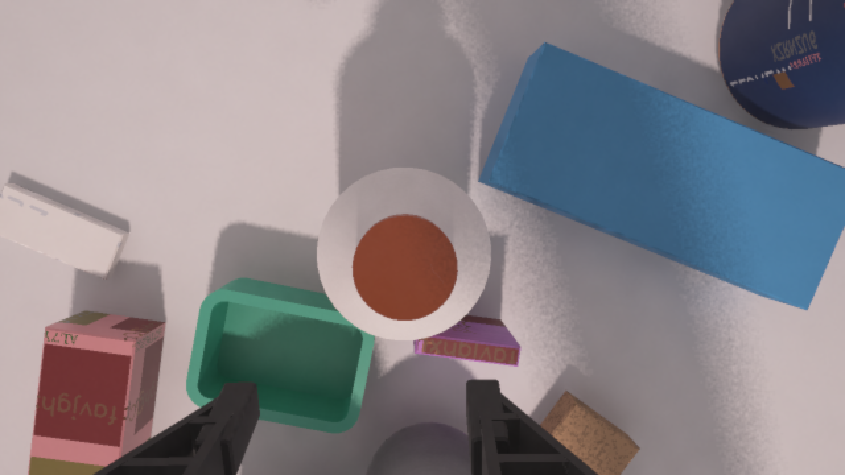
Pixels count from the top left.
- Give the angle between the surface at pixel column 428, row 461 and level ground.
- 48 degrees
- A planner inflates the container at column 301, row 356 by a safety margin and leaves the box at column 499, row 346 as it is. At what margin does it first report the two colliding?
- 1.6 cm
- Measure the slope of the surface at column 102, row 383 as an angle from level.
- 0 degrees
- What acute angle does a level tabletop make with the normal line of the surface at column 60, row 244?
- 90 degrees
